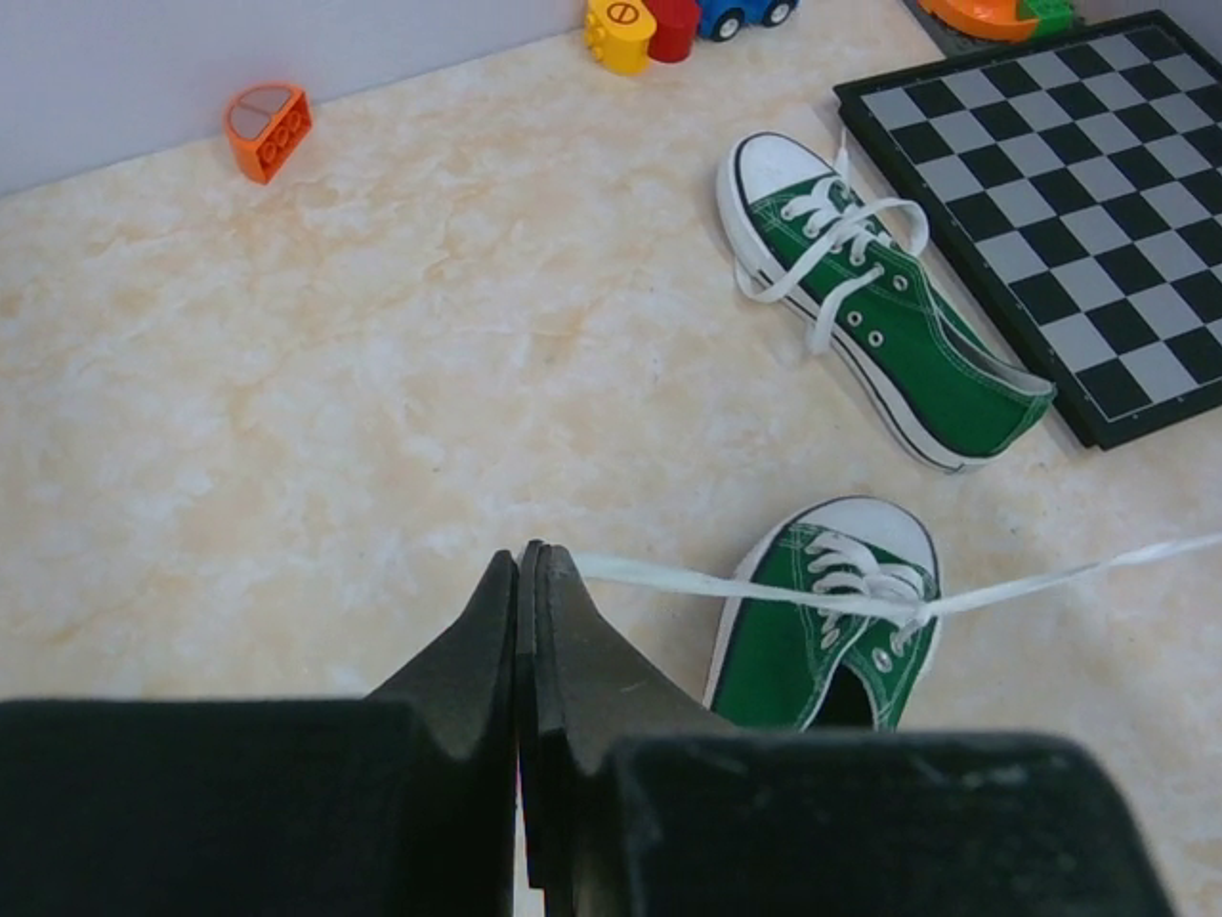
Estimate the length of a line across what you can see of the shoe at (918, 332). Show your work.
True span ≈ 25.0 cm
Opposite edges: (732, 152), (1022, 432)
Apparent span = √((1022 − 732)² + (432 − 152)²) = 403 px
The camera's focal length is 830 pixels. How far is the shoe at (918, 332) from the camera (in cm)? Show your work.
Distance from the camera = focal length × true span ÷ apparent span = 830 × 25.0 ÷ 403 = 51.5 cm
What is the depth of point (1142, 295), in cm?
53.3
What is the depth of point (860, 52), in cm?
65.4
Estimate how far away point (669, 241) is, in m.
0.559
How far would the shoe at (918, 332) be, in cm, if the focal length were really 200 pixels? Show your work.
Distance from the camera = focal length × true span ÷ apparent span = 200 × 25.0 ÷ 403 = 12.4 cm
